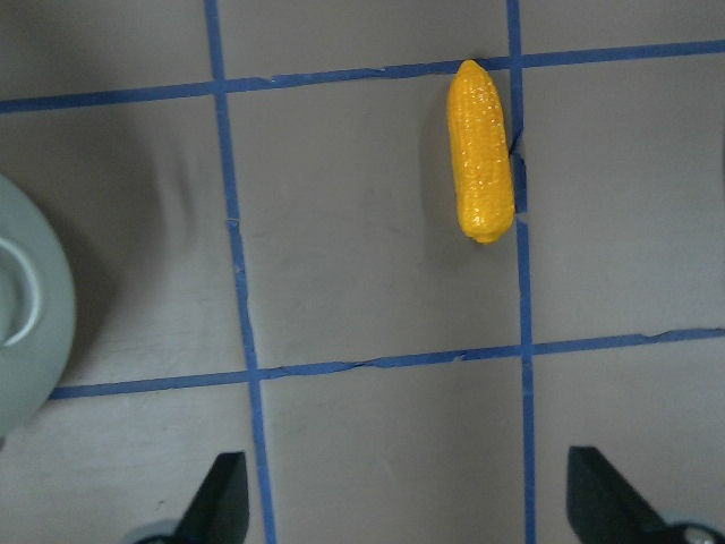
- Tell me how wide the corn is.
- Looks like 1.6 inches.
- The length of the corn is what?
- Best guess, 5.4 inches.
- distance camera the corn
- Depth: 15.3 inches.
